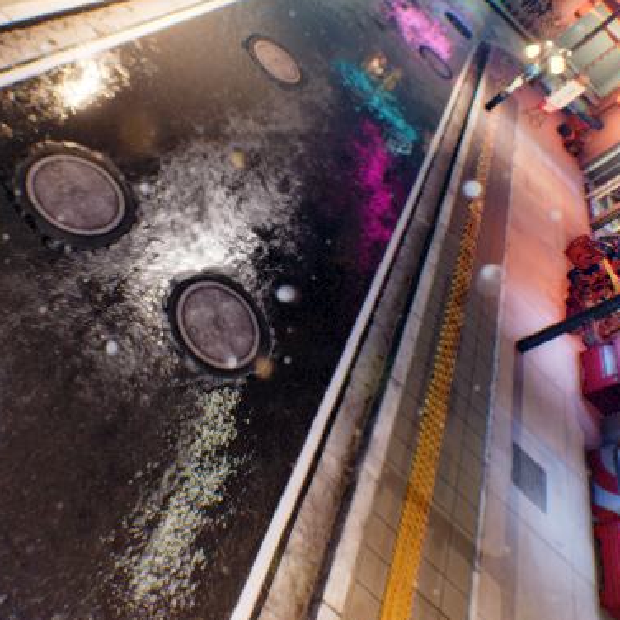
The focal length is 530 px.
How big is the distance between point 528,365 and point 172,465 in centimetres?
668

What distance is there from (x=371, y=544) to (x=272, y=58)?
26.6 ft

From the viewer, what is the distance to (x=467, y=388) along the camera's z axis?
7.86 m

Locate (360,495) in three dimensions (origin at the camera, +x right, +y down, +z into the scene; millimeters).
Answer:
(466, 1830, 5682)

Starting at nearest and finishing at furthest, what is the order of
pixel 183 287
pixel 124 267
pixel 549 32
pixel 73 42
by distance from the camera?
pixel 124 267
pixel 183 287
pixel 73 42
pixel 549 32

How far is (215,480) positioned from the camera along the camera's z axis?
492 cm

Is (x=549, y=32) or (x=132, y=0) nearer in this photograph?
(x=132, y=0)

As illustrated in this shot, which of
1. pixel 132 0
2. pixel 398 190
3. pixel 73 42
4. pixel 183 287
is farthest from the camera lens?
pixel 398 190

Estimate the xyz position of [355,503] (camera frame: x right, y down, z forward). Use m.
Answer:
(0.41, 1.88, 5.59)

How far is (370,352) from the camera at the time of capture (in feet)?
23.6

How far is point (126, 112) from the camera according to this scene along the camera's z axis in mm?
6293

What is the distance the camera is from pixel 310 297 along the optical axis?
6944 mm

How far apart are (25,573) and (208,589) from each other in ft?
4.76

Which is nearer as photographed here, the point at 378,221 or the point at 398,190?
the point at 378,221

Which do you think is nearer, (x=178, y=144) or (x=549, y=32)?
(x=178, y=144)

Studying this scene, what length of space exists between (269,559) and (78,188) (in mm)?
4082

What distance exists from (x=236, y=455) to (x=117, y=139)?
389 centimetres

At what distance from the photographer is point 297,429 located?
581 centimetres

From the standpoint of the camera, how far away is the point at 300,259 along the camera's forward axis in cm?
718

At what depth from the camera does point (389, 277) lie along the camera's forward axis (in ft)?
27.4

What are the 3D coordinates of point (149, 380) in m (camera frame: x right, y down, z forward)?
(-1.52, 0.64, 4.91)

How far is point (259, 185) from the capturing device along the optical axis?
737 centimetres

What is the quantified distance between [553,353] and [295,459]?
6.40 m
